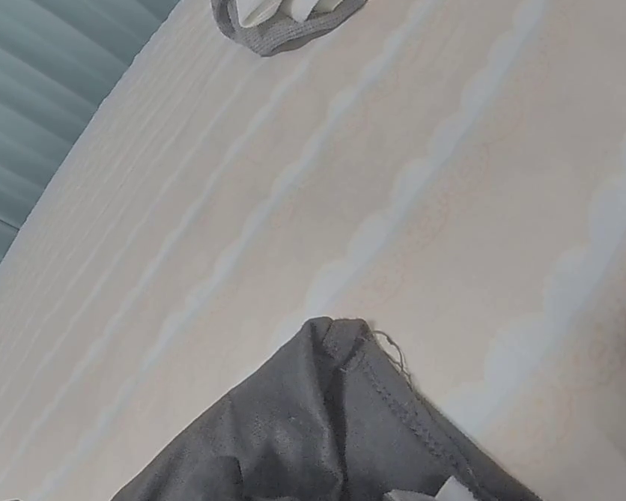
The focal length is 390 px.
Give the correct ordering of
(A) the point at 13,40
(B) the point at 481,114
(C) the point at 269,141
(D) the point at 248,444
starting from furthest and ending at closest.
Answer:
(A) the point at 13,40 → (C) the point at 269,141 → (B) the point at 481,114 → (D) the point at 248,444

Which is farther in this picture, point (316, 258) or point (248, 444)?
point (316, 258)

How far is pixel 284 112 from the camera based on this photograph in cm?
27.1

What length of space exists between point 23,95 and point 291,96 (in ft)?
4.481

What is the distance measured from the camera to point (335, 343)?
142mm

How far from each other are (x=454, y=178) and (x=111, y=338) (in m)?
0.254

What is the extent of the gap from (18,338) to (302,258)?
1.679 feet

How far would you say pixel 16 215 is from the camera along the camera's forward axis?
1.251 meters

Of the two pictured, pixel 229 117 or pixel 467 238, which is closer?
pixel 467 238

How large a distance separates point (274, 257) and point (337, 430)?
101mm

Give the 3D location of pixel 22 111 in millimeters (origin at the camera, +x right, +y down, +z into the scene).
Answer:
(-999, -549, 1123)

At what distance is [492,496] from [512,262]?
7.3 centimetres

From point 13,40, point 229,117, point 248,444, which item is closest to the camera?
point 248,444

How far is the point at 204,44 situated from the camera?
1.687 ft

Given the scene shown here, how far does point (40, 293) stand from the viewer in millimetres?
473

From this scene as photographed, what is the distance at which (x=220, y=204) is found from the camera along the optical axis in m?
0.263

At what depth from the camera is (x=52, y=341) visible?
13.84 inches

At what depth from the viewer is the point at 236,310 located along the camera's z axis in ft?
0.651

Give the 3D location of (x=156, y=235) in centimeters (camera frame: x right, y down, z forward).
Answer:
(-12.7, -1.5, 30.4)

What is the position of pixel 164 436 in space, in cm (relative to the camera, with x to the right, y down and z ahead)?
(-7.5, 9.8, 18.0)

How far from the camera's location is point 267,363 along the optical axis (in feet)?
0.476

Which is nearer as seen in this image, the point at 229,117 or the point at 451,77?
the point at 451,77

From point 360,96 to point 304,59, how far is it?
93 millimetres
